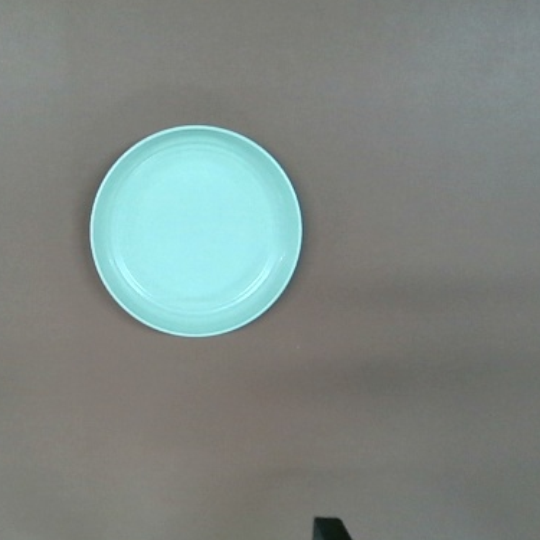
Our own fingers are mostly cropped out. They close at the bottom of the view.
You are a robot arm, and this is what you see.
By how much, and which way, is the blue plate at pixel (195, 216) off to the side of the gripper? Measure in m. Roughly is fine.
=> 0.02 meters to the right.
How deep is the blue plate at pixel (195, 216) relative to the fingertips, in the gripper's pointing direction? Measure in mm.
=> 390 millimeters.
